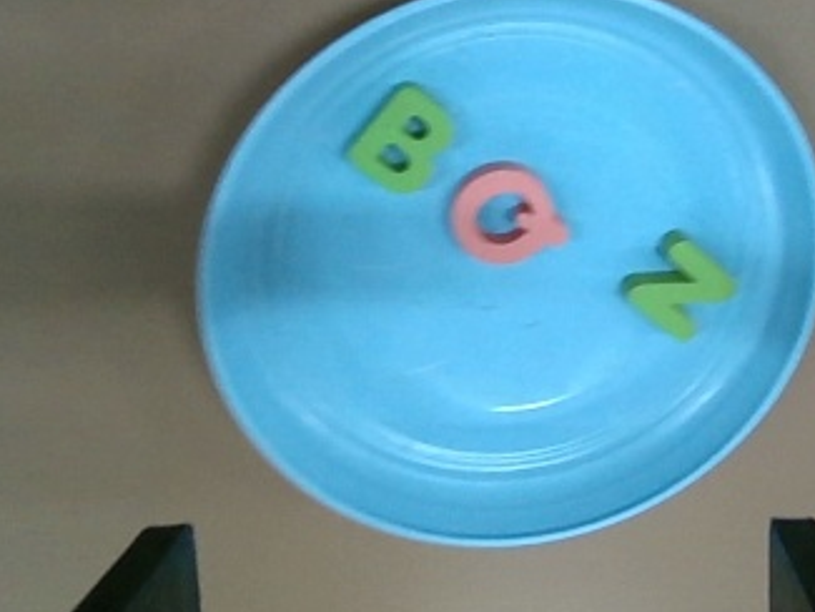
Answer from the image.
Give me the fingertip distance to the blue plate @ (450, 395). No need to be exact. -> Looks like 18 centimeters.
Is the green letter @ (404, 134) right of the gripper or left of it? -> Easy: left.
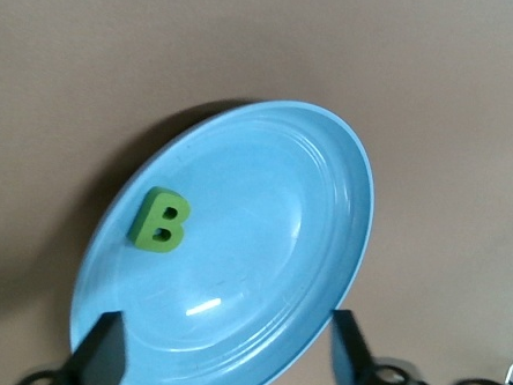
Give me the fingertip distance to the blue plate @ (222, 311). No need to be exact. -> Looks like 12 centimeters.
